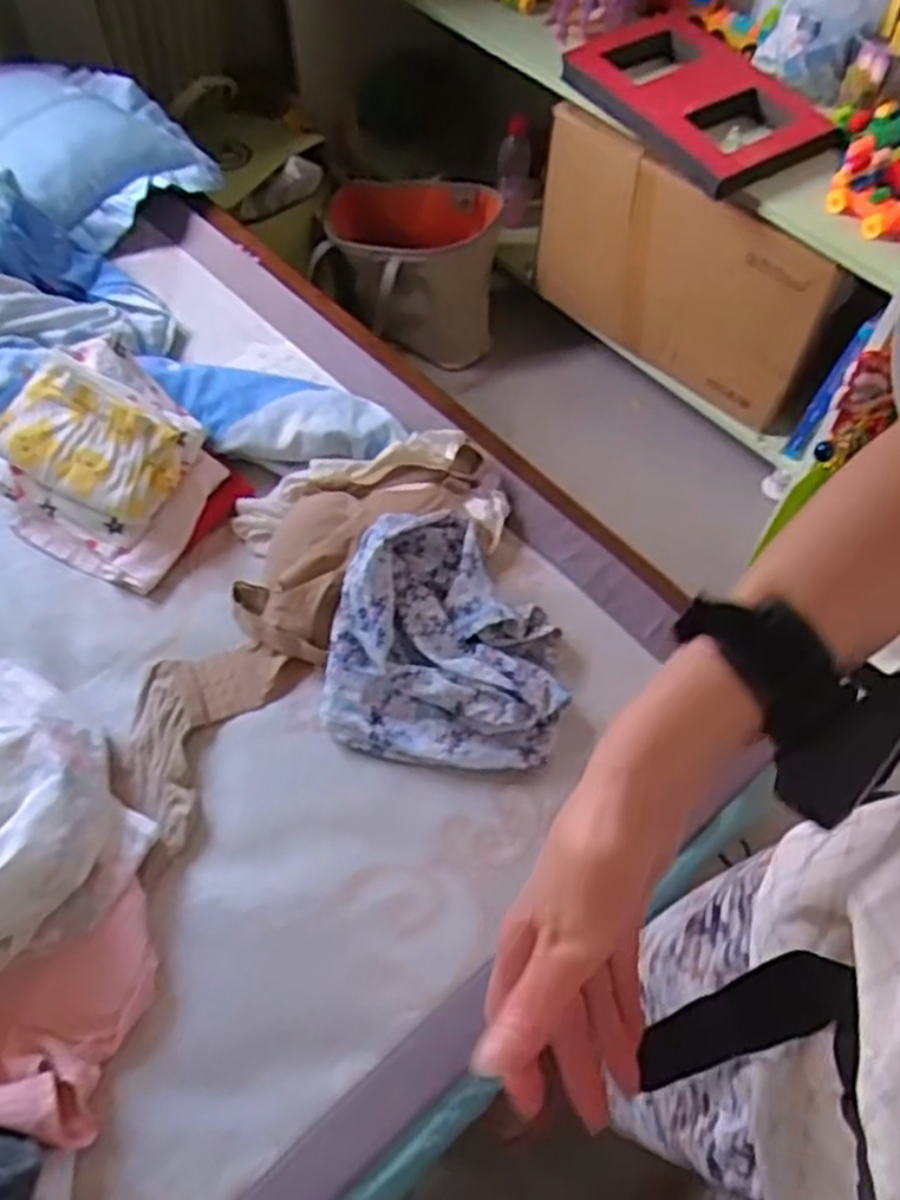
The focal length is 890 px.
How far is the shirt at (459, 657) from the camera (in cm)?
83.0
